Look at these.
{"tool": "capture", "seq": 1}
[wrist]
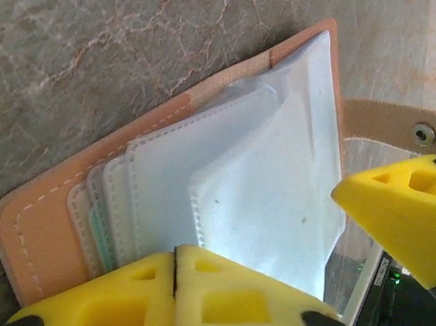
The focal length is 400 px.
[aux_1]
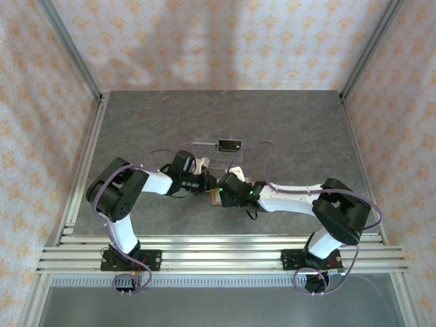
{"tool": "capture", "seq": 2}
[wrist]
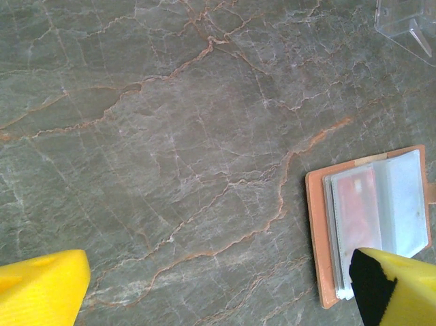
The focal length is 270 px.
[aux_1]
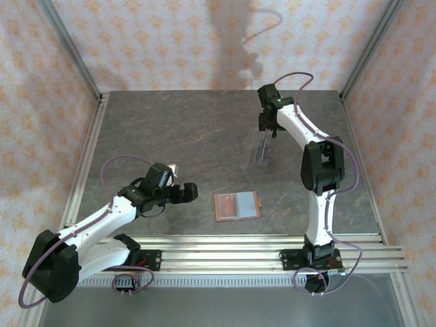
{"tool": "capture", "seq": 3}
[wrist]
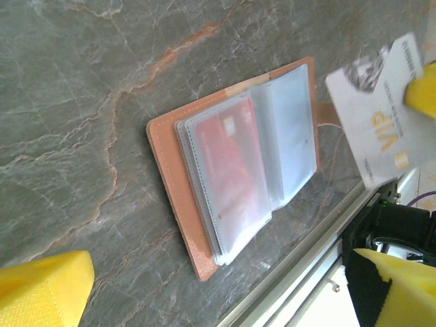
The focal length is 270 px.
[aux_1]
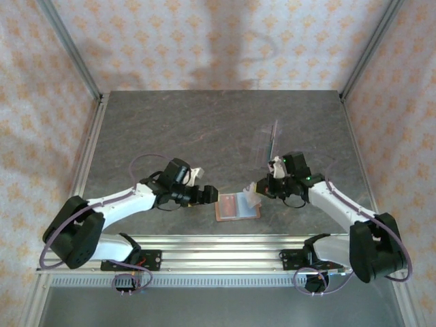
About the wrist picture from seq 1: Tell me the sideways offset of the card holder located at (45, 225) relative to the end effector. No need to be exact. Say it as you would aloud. Left by twenty-five millimetres
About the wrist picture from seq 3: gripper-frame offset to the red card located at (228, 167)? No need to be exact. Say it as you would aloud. Right by six millimetres, up by two millimetres, forward by seventy-two millimetres
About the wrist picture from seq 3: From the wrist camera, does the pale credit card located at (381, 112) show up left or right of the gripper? Right
